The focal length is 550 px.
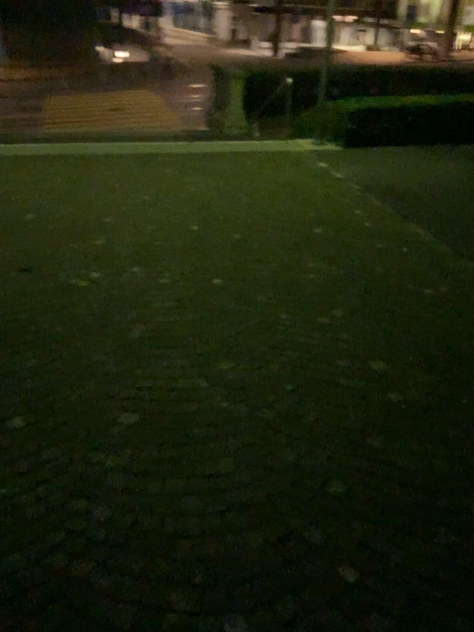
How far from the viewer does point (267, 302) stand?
4.03 metres

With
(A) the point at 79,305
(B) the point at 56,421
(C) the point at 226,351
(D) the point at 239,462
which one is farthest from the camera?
(A) the point at 79,305

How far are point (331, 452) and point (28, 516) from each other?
139 cm

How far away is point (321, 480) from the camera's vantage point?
8.31 ft

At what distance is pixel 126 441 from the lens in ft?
8.87

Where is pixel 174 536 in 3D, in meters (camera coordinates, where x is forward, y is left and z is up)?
(2.24, 0.25, -0.89)

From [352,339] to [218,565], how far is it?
1.87 metres

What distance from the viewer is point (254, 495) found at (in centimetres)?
244

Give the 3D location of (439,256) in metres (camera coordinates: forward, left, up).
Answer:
(4.94, -1.82, 0.53)

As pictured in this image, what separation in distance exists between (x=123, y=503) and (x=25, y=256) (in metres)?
2.94

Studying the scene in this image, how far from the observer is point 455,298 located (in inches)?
165

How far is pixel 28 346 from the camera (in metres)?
3.40

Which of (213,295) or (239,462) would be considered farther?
(213,295)

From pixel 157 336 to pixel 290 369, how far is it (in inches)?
35.5

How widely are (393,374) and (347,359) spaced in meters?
0.29

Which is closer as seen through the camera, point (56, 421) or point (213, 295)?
point (56, 421)

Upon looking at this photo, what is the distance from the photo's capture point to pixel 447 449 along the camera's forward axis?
270 cm

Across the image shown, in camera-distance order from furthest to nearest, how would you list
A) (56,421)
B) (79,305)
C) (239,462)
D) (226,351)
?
1. (79,305)
2. (226,351)
3. (56,421)
4. (239,462)

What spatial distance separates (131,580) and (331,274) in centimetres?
299

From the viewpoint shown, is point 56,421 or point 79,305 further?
point 79,305

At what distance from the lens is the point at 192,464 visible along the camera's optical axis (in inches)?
102

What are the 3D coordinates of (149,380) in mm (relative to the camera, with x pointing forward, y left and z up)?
(3154, 501, -367)

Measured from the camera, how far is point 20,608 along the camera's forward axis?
1940 millimetres
